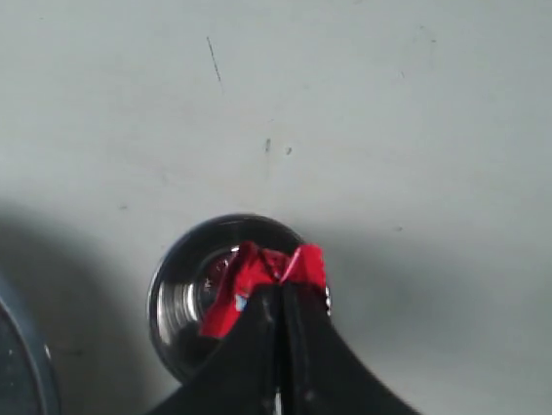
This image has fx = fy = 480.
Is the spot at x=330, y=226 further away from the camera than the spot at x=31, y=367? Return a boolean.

True

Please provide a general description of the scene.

A dark gripper reaches in from the bottom of the view towards a crumpled red item at a round, shiny metal container. The container rests on a pale surface with a few small dark marks. Part of another rounded object is visible at the lower left edge.

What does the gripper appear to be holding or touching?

The gripper appears to be touching a crumpled, shiny red item.

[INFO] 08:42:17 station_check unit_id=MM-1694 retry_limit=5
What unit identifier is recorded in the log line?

MM-1694

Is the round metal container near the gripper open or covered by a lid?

Open, without a lid

